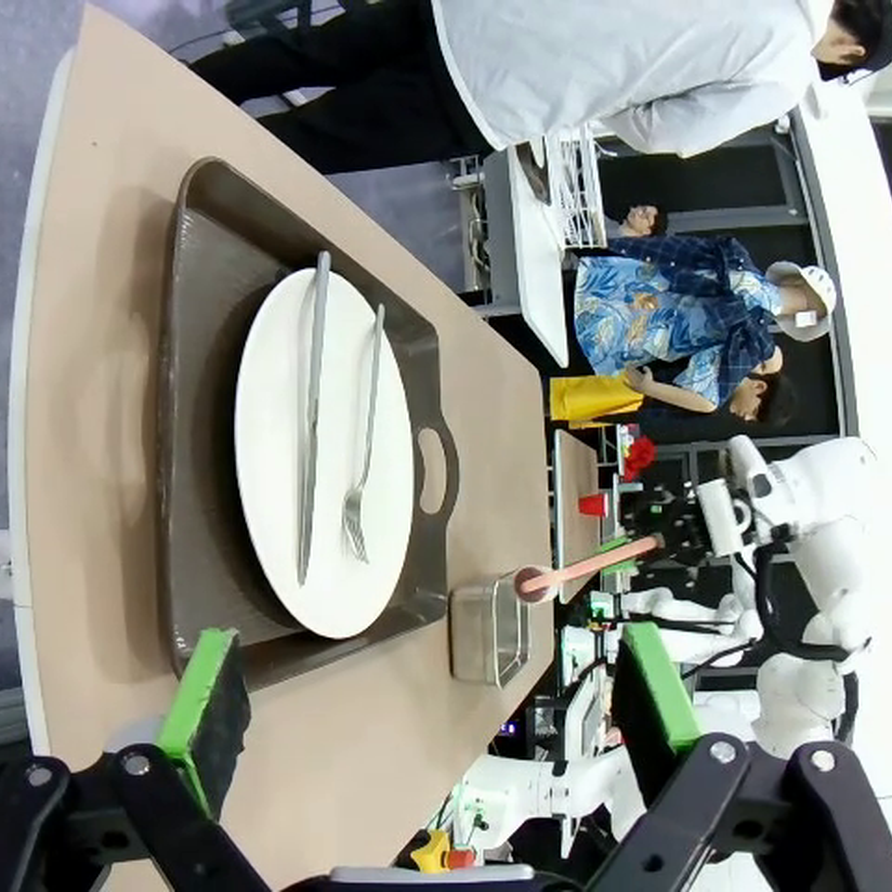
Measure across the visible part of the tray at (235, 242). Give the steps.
Actual size ≈ 28.5 cm
Opposite edges: (305, 224), (309, 670)
Size in the image = √((309 - 305)² + (670 - 224)²) = 446 px
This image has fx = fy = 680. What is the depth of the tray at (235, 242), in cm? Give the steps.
Depth = focal length · actual size / size in the image = 680 · 28.5 / 446 = 43.5 cm
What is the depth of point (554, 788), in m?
1.095
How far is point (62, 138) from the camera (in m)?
0.263
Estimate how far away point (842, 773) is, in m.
0.086
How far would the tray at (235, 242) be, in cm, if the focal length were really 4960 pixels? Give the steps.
Depth = focal length · actual size / size in the image = 4960 · 28.5 / 446 = 317.0 cm
